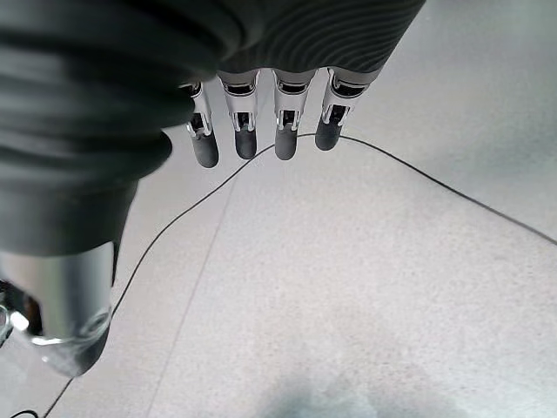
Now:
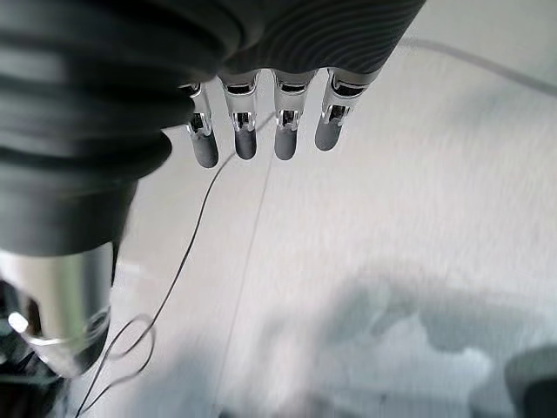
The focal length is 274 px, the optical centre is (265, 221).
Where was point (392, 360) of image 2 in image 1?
out of view
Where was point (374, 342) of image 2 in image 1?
out of view
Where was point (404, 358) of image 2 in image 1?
out of view
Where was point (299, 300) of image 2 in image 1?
[226, 391]
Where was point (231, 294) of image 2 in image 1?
[149, 380]
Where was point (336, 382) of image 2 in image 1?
out of view
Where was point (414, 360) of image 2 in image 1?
out of view
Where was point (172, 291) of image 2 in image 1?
hidden
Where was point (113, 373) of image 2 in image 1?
out of view
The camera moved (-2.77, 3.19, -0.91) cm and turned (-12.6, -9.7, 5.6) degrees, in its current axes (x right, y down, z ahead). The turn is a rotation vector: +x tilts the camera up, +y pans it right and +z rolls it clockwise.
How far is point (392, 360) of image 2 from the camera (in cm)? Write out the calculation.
Match in image 1: out of view, so can't triangulate
Depth by eye ≈ 46.4 cm
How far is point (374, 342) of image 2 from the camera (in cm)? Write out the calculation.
Match in image 1: out of view, so can't triangulate
Depth by eye ≈ 48.7 cm
